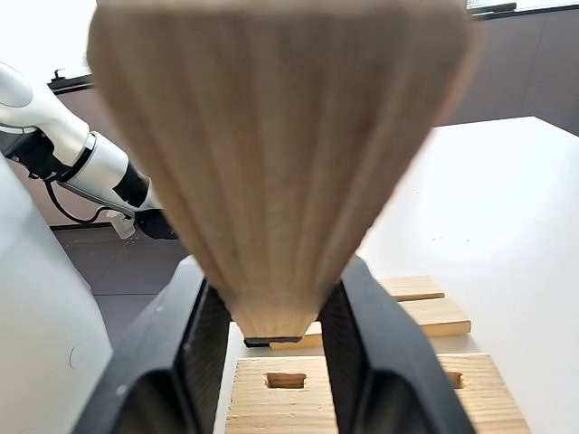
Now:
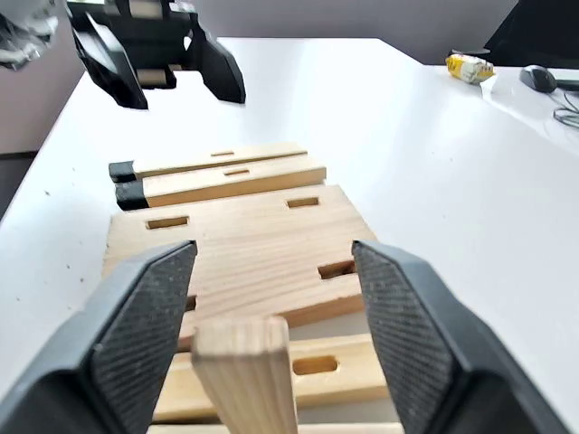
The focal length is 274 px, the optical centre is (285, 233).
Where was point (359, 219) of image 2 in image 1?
[522, 423]
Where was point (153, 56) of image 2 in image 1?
hidden
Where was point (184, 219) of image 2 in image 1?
[301, 377]
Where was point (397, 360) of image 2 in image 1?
on the gripper
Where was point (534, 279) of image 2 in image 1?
out of view
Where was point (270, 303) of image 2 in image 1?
out of view
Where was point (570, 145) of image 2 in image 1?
out of view
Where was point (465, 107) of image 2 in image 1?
out of view
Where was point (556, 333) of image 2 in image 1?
out of view
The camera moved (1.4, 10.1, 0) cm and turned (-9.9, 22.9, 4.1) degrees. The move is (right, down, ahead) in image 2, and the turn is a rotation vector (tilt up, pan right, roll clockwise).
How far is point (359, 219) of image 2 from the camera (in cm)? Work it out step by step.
Match in image 1: (522, 423)
Lens distortion: small
Corrected for the turn = (522, 423) rotated by (9.9, -22.9, -4.1) degrees = (371, 321)
Disparity in y = 321 - 219 = 102 px
Pixels from centre = 321 - 233 = 88 px
Depth = (focal length · move down - pixels from centre · move ahead) / disparity = (274 · 10.1 - 88 · 0) / 102 = (2767.4 - 0) / 102 = 2767.4 / 102 = 27.1 cm
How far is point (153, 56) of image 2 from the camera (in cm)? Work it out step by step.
Match in image 1: hidden, so can't triangulate
Estimated depth ≈ 21.3 cm
